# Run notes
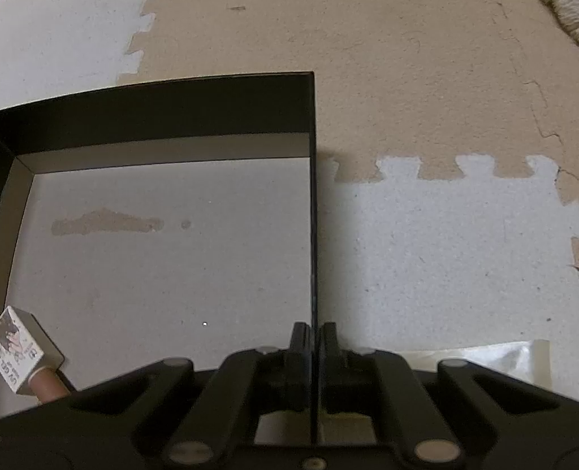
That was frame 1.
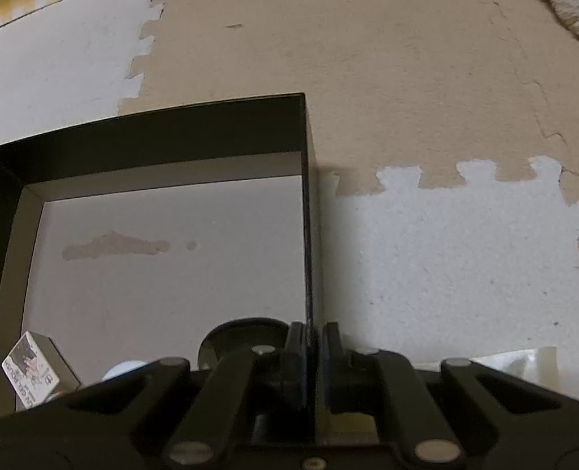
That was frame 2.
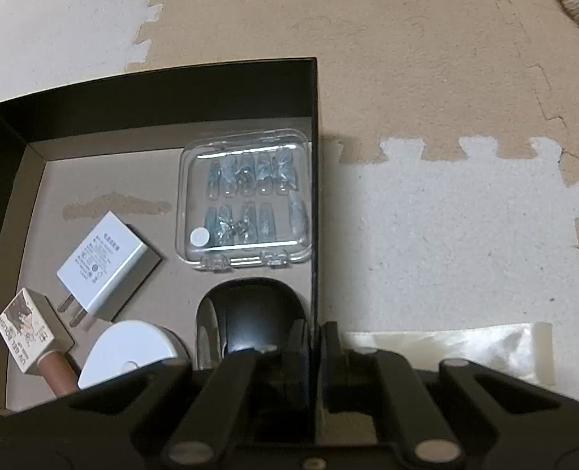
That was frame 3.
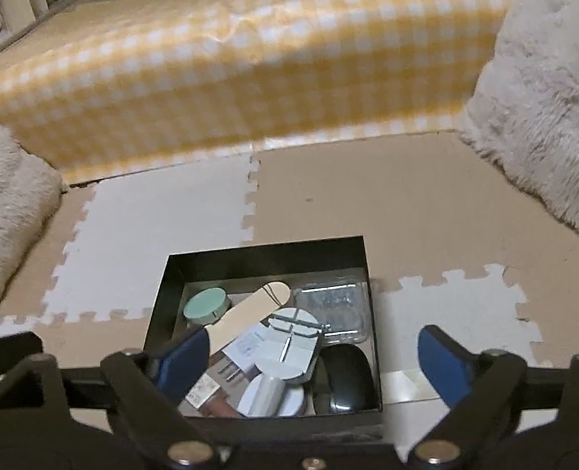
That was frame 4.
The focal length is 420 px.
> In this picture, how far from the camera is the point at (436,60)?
~52.4 cm
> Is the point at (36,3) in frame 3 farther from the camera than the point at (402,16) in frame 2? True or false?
True
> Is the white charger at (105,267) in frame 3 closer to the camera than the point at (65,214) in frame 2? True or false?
True
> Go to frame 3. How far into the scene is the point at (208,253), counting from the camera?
~21.9 cm
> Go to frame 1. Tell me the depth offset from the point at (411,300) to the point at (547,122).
~3.3 cm
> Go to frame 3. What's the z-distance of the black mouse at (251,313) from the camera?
~17.7 cm
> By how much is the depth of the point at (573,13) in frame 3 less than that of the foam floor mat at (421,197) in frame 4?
26.0 cm
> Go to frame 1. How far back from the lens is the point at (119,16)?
~30.9 cm
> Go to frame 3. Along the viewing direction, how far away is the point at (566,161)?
~21.7 cm
